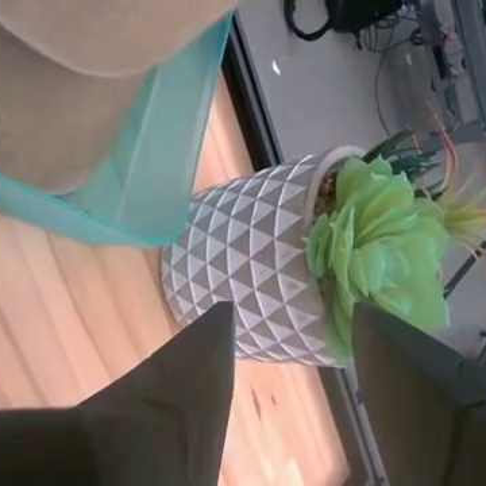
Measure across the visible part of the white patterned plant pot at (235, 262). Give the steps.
Physical size: about 11.6 cm
Edge pixels: (244, 357), (267, 169)
Size in pixels = sqrt((267 - 244)^2 + (357 - 169)^2) = 189 px
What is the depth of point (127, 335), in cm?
27.6
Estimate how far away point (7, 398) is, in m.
0.222
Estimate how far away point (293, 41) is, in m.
1.913
